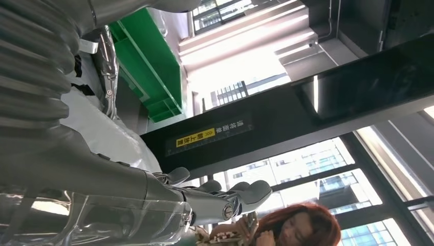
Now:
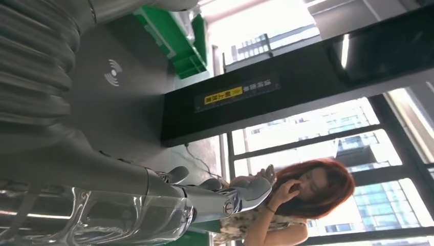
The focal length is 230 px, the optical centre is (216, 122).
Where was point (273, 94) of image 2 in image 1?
[247, 134]
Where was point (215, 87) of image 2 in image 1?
[187, 129]
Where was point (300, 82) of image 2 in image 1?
[273, 122]
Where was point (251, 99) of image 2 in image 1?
[225, 140]
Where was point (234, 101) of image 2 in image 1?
[207, 143]
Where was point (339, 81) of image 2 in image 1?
[311, 120]
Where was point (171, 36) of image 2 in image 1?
[144, 80]
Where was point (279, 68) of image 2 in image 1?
[252, 109]
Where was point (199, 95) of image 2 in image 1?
[171, 138]
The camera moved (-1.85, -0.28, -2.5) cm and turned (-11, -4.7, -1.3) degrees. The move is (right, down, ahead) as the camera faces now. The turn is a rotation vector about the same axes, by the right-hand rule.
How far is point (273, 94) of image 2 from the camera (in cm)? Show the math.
Same point in image 1: (247, 134)
Lens distortion: small
Corrected for the turn = (247, 134) rotated by (11, 4.7, 1.3) degrees = (267, 90)
Disparity in x = 267 - 273 = -6 px, too small to triangulate
Depth ≈ 48.8 cm
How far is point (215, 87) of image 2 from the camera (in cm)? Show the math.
Same point in image 1: (187, 129)
Lens distortion: small
Corrected for the turn = (187, 129) rotated by (11, 4.7, 1.3) degrees = (206, 84)
Disparity in x = 206 - 215 = -9 px, too small to triangulate
Depth ≈ 56.3 cm
